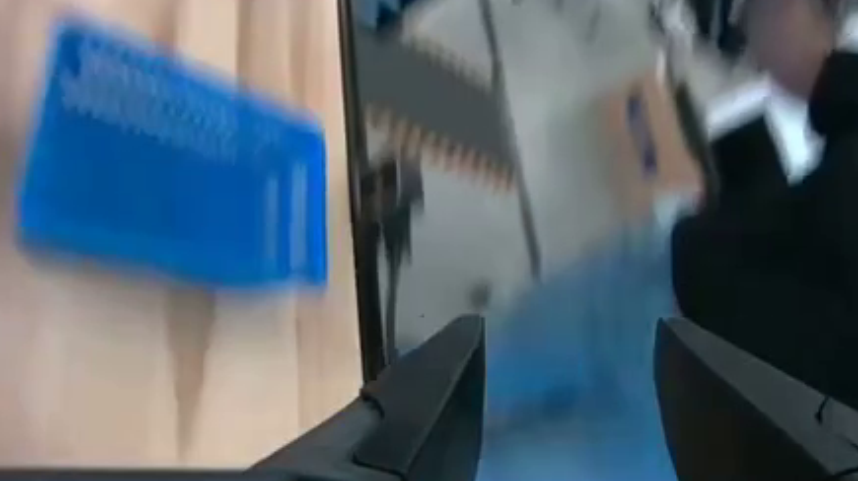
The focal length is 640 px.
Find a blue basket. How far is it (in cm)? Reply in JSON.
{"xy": [174, 180], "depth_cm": 37.9}
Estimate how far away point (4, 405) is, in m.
0.282
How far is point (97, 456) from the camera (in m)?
0.303
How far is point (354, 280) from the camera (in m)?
0.468
